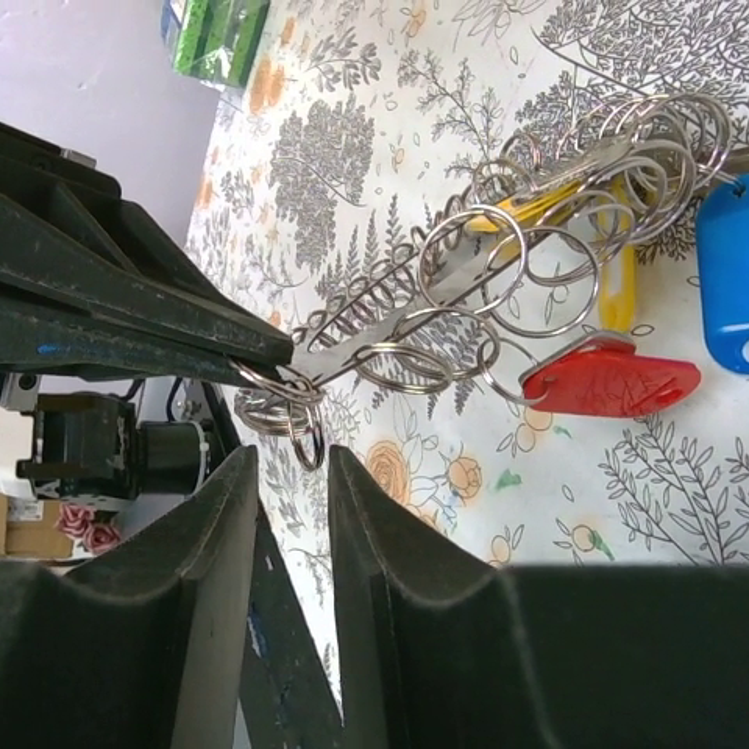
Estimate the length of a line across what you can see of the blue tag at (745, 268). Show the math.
Real size ~ 4.8 cm
Endpoints: (745, 175), (745, 373)
Size in pixels = 373 - 175 = 198 px
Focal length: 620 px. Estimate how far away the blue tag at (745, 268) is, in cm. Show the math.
Distance = focal length * real size / size in pixels = 620 * 4.8 / 198 = 15.0 cm
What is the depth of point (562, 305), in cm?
20.4
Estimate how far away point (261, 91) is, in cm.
49.4
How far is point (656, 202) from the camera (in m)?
0.156
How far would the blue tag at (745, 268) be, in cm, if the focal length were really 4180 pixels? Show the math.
Distance = focal length * real size / size in pixels = 4180 * 4.8 / 198 = 101.3 cm
